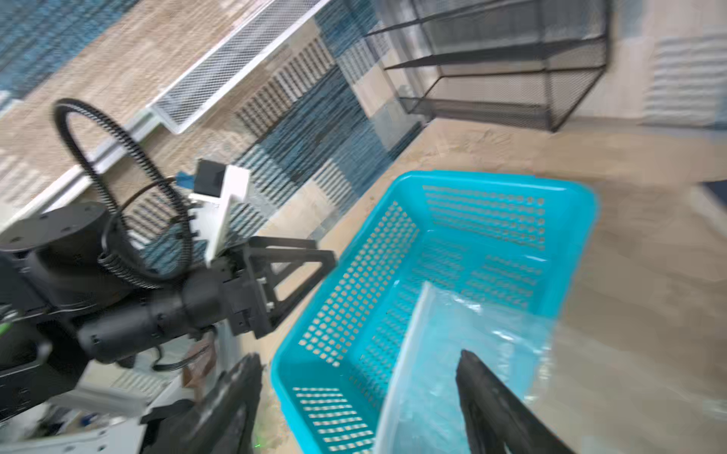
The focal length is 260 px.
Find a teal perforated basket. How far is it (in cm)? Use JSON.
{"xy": [488, 235], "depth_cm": 37.4}
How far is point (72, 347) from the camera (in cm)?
20.7
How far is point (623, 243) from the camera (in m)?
0.296
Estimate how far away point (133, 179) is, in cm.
48.8
